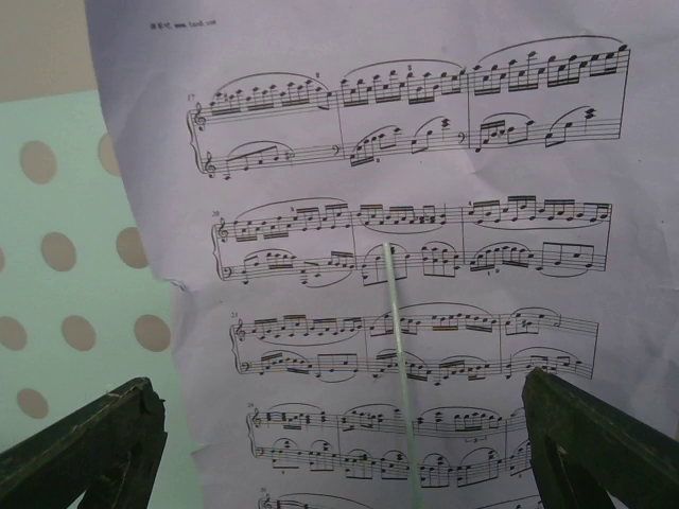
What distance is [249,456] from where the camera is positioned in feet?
0.63

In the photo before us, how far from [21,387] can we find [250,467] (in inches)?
5.35

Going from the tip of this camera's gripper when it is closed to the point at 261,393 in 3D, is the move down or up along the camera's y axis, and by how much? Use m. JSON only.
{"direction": "down", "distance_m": 0.028}

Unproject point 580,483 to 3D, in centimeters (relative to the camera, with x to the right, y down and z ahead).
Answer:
(4.6, 4.3, 7.8)

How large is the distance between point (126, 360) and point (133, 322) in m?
0.02

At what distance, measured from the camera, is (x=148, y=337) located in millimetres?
197

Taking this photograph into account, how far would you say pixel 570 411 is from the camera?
2.96 inches

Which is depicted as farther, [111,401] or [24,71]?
[24,71]

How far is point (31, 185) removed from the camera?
18.9 centimetres

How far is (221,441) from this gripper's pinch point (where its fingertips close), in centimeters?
12.8

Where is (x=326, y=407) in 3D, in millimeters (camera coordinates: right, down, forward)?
(-6, 65, 178)

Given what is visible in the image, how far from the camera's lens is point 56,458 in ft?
0.20

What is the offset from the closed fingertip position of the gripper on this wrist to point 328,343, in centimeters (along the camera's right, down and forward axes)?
(-0.6, 0.3, 7.5)

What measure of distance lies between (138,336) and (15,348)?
76 mm

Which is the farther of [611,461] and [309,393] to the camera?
[309,393]

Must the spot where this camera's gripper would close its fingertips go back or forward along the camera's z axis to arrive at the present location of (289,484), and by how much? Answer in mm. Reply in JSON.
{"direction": "forward", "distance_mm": 95}

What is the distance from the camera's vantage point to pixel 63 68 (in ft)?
0.56

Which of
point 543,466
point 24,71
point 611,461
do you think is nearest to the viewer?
point 611,461

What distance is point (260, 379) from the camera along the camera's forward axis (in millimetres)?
181

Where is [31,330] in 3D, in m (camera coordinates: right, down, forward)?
(-0.159, 0.038, 0.210)

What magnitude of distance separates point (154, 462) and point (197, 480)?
0.14 m

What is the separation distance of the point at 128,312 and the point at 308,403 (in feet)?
0.32

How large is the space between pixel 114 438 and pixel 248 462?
0.441ft

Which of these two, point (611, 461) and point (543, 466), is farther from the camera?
point (543, 466)

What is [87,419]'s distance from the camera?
0.230ft

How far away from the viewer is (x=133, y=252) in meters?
0.19

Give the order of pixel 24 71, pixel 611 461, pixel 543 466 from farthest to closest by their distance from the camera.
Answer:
pixel 24 71
pixel 543 466
pixel 611 461
